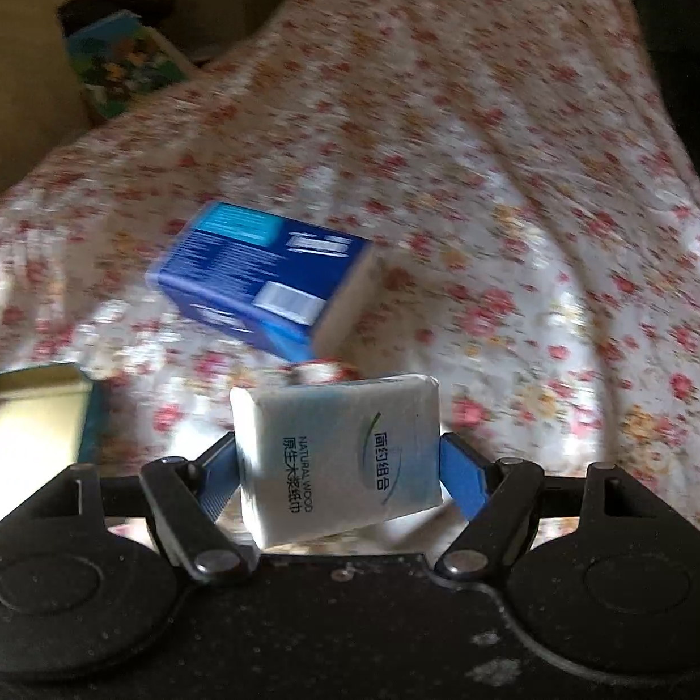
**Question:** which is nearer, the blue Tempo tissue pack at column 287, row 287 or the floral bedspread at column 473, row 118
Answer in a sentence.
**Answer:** Depth-wise, of the blue Tempo tissue pack at column 287, row 287 and the floral bedspread at column 473, row 118, the nearer is the blue Tempo tissue pack.

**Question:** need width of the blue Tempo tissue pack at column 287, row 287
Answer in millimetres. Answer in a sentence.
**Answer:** To grasp the blue Tempo tissue pack at column 287, row 287, the gripper must open about 94 millimetres.

